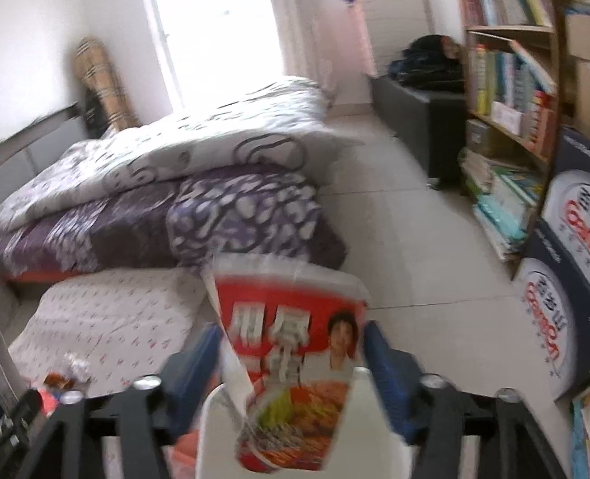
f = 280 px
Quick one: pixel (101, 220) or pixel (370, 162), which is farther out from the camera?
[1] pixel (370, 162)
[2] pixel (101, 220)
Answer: 1
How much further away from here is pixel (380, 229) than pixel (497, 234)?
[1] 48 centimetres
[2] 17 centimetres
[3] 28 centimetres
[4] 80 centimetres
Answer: 3
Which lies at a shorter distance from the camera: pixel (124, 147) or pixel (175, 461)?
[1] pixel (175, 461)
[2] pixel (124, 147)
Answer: 1
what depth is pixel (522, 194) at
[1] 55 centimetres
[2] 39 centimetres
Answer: 1
